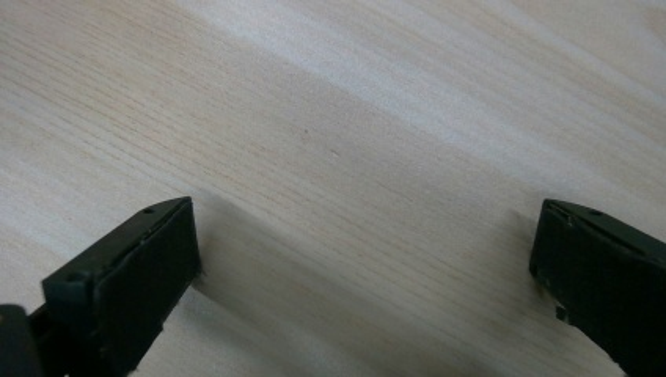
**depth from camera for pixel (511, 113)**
about 10.1 centimeters

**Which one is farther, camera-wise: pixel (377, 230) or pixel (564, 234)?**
pixel (377, 230)

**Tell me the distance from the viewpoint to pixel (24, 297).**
about 9.8 centimeters

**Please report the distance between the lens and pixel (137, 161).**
about 10.1 centimeters

